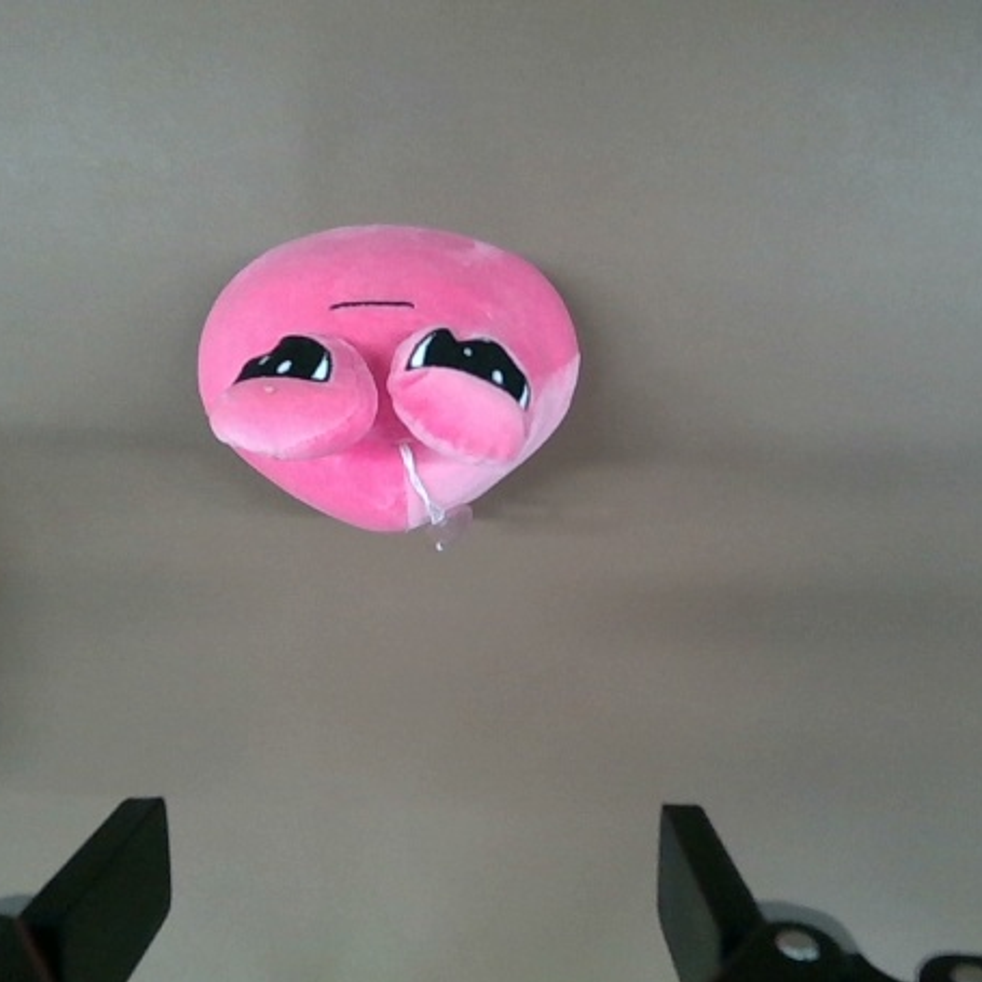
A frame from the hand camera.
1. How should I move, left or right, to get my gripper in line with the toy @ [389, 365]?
left
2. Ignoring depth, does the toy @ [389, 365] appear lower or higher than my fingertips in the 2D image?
higher
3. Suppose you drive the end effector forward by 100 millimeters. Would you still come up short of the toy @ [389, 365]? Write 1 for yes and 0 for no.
1
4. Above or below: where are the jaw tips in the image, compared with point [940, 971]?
above
